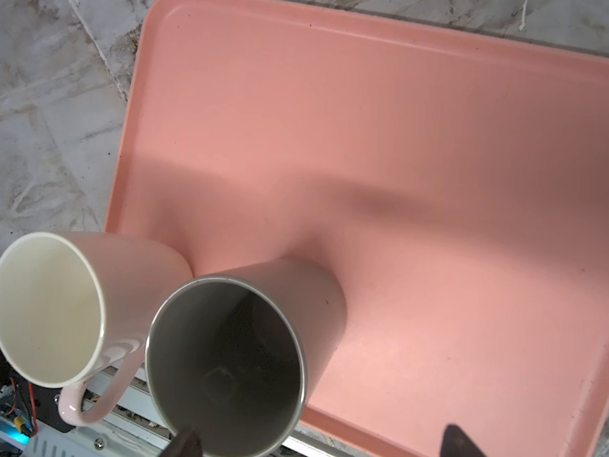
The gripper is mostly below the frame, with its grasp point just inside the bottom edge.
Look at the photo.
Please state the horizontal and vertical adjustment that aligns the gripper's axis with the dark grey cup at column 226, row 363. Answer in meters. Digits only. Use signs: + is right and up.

-0.056, -0.071

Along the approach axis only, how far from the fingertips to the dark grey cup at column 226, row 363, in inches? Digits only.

4.0

